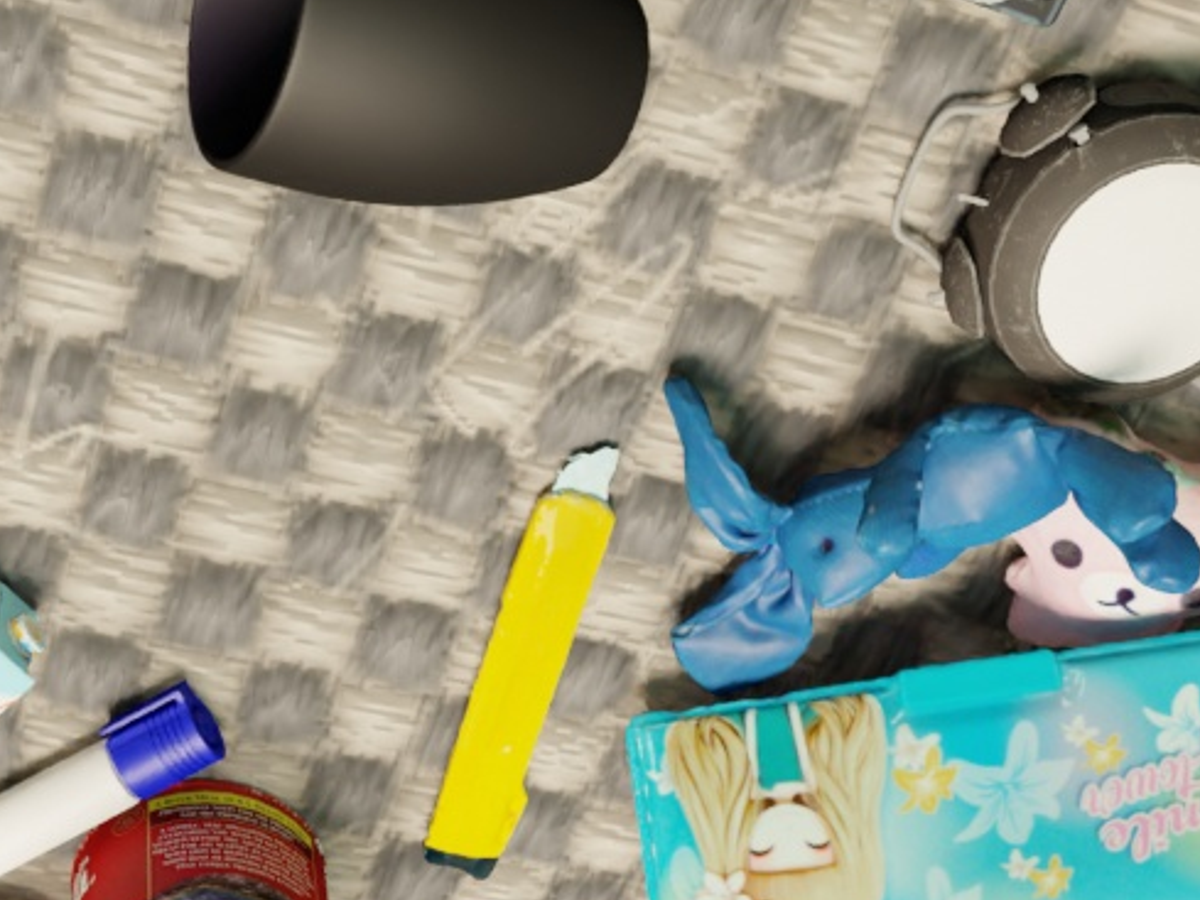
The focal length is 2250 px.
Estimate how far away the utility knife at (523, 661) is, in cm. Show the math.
Edges: (594, 445), (457, 868)
True size parallel to the image plane: about 14.2 cm
Size in pixels = sqrt((594 - 457)^2 + (868 - 445)^2) = 445 px
Distance = focal length * true size / size in pixels = 2250 * 14.2 / 445 = 71.8 cm
